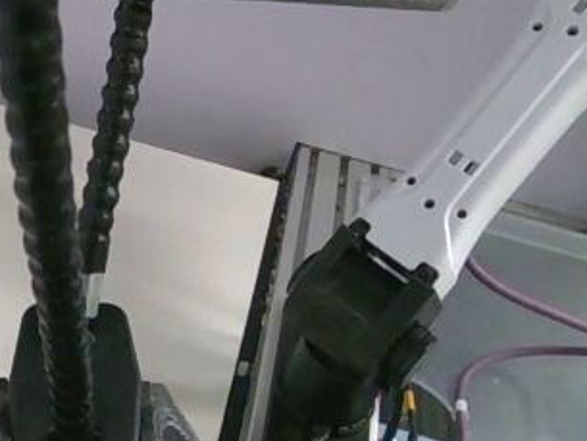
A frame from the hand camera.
- less depth (the point at (489, 214) vs the point at (260, 239)): the point at (489, 214)
- dist the point at (489, 214) to the point at (430, 168): 4 cm
- closer to camera (the point at (43, 114) vs the point at (501, 128)): the point at (43, 114)
- proximity winner the point at (64, 364) vs the point at (337, 35): the point at (64, 364)
- the point at (430, 168) depth value: 51 cm
